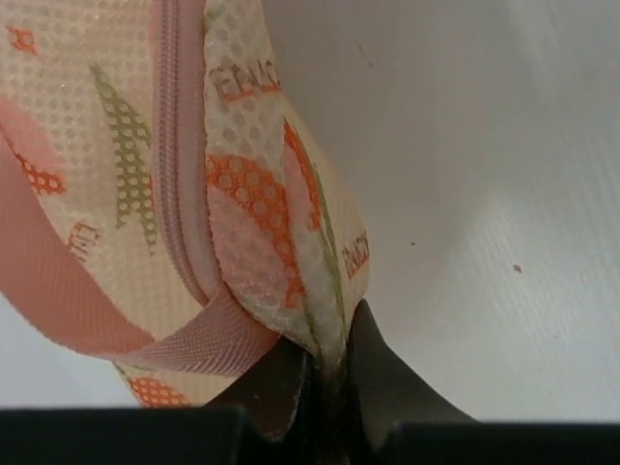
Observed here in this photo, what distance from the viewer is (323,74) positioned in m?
0.204

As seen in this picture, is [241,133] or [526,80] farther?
[526,80]

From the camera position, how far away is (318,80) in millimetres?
206

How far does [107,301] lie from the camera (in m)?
0.188

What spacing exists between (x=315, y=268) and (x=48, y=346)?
30.9cm

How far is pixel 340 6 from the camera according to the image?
7.57 inches

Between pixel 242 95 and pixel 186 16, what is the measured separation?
19mm

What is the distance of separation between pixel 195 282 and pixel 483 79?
0.396 feet

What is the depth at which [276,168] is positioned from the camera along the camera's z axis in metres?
0.109

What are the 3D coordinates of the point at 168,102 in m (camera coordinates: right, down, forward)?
(-0.027, -0.025, 0.108)

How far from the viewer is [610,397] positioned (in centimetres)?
19.8

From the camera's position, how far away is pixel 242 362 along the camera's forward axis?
118 millimetres

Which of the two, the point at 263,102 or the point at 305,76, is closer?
the point at 263,102

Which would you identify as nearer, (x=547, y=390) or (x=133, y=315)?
(x=133, y=315)

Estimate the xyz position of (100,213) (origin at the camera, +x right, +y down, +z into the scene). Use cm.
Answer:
(-6.6, -0.6, 17.6)

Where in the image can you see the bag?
[150,115]

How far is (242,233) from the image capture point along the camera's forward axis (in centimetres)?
10.6

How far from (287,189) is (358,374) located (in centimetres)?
3.9
